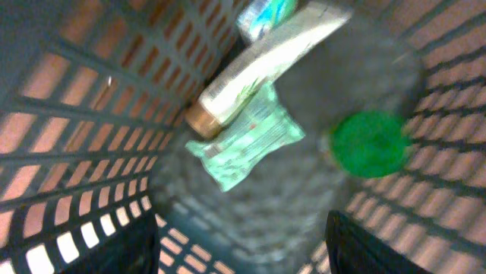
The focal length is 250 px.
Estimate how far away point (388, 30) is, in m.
0.295
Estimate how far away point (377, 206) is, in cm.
25.3
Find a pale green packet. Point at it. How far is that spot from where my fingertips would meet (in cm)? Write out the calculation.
Where the fingertips would meet: at (241, 225), depth ~ 9.5 cm
Pale green packet: at (263, 129), depth ~ 29.4 cm
Forward = object depth - fingertip depth = 29.4 - 9.5 = 19.9 cm
Right of the fingertips ~ 2.4 cm
Down from the fingertips ~ -4.3 cm
Straight-line distance = sqrt(forward**2 + right**2 + down**2) = sqrt(19.9**2 + 2.4**2 + (-4.3)**2) = 20.5 cm
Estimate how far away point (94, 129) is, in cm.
18.7
